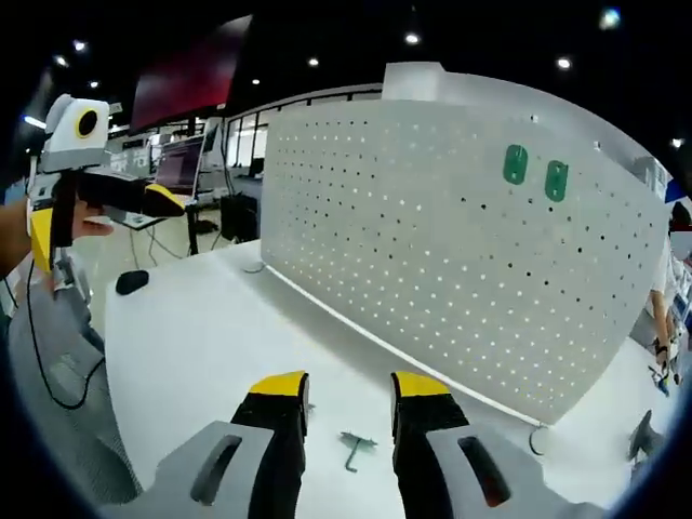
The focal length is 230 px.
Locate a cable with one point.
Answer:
(39, 359)

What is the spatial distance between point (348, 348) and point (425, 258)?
0.610 ft

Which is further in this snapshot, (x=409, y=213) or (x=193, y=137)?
(x=193, y=137)

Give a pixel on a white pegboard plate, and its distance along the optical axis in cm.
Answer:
(465, 250), 24.6 cm

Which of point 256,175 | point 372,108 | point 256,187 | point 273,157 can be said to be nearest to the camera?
point 372,108

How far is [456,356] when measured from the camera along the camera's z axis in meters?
0.28

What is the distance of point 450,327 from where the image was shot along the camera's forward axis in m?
0.28

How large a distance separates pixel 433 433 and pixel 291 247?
44.0 centimetres

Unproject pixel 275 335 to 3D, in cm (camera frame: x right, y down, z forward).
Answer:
(-12.1, 11.1, 35.0)

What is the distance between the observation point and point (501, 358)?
0.24m

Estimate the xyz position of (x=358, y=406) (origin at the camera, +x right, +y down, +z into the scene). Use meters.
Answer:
(0.012, 0.178, 0.256)

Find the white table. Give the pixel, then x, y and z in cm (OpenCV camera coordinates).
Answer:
(195, 336), at (-25.2, 11.3, 30.0)

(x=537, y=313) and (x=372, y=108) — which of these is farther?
(x=372, y=108)

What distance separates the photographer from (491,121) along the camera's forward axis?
17.9 cm

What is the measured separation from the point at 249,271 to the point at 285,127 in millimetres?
341

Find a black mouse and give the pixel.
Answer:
(133, 281)

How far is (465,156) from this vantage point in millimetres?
214

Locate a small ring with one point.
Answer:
[537,439]

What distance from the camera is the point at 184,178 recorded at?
611mm

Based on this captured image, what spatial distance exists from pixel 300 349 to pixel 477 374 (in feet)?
0.89

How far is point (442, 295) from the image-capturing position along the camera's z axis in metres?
0.28

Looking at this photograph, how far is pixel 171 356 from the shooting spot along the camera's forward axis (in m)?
0.25
